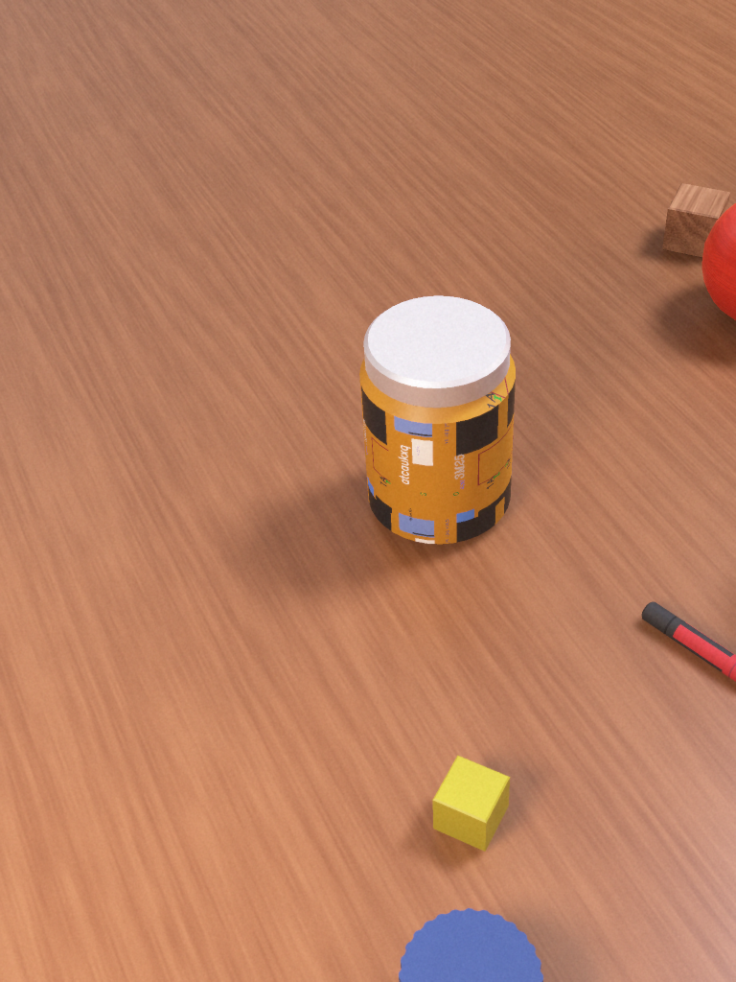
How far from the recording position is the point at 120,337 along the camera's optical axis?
2.471 ft

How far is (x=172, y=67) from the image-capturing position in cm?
99.6

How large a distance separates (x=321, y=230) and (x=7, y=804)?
0.436m

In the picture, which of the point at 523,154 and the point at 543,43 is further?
the point at 543,43

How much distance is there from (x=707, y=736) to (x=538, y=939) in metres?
0.118

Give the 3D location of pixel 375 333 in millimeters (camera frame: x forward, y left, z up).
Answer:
(575, -3, 71)

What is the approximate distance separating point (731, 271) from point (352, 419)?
8.73 inches

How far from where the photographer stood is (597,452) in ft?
2.174

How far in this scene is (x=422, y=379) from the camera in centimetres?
55.0

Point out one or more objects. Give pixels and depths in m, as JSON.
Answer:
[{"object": "jar", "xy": [438, 418], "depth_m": 0.559}, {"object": "block", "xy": [471, 803], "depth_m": 0.493}]

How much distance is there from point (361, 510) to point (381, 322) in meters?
0.107

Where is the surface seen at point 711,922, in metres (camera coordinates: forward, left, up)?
(0.478, -0.129, -0.162)

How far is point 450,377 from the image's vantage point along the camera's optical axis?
21.66 inches

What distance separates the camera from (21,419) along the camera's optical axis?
2.311 feet

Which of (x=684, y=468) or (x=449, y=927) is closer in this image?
(x=449, y=927)

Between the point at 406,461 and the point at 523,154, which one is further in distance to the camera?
the point at 523,154

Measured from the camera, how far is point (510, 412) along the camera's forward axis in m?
0.583

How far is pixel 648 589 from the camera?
0.595m
